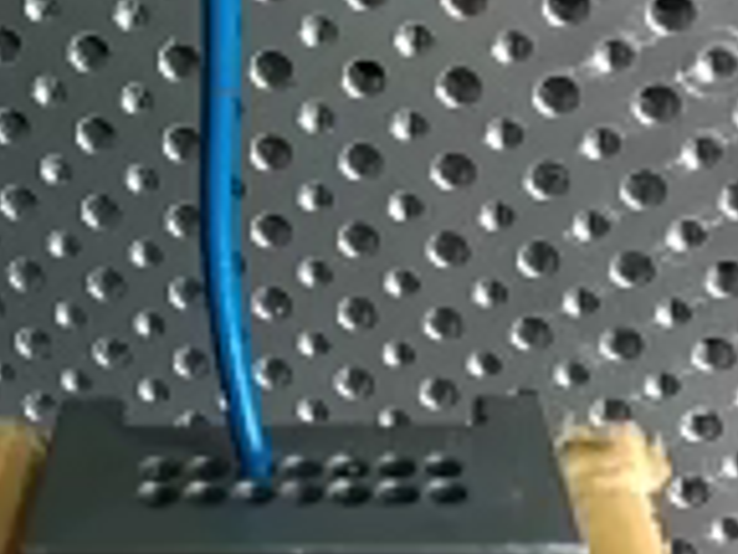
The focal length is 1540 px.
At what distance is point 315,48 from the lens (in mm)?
321

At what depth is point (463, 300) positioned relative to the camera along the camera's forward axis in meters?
0.35

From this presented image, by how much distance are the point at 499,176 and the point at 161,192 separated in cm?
7.6

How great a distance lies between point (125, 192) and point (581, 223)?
10.2cm

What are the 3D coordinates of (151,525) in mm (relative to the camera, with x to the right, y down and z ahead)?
(-16, 18, 113)

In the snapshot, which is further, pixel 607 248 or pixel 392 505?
pixel 607 248

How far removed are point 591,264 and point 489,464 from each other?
0.730ft

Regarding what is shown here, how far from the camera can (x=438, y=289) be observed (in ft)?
1.15

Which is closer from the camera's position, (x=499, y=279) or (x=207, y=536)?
(x=207, y=536)

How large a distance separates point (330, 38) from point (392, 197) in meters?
0.04

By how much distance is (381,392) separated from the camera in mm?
367

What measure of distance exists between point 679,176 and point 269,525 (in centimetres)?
22.7

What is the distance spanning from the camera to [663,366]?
0.35 m

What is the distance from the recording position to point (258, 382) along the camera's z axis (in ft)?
1.22

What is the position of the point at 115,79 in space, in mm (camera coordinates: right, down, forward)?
(-55, -43, 331)

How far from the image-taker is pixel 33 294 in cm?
36.7

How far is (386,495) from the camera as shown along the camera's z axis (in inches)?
4.63

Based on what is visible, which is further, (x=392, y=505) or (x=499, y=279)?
(x=499, y=279)

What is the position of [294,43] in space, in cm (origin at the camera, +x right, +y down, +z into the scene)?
(-1.6, -4.9, 32.1)

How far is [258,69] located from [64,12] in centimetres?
4.3

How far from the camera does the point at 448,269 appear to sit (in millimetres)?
346
